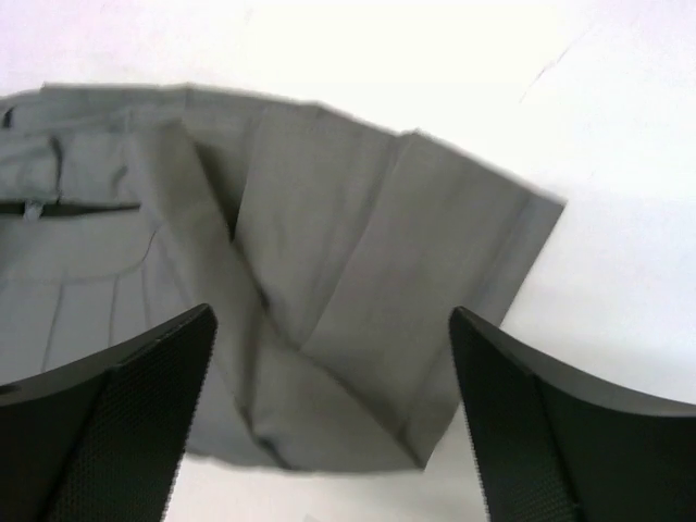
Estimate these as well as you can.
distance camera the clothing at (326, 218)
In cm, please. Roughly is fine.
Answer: Estimated at 24 cm.
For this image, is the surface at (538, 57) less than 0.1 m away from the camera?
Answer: Nope
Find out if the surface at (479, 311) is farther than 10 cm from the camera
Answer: Yep
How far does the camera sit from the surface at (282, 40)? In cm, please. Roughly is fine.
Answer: About 24 cm from the camera.
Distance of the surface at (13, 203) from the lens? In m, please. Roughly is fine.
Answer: 0.27 m or so.
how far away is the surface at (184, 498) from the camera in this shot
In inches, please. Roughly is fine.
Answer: The depth is 11 in.
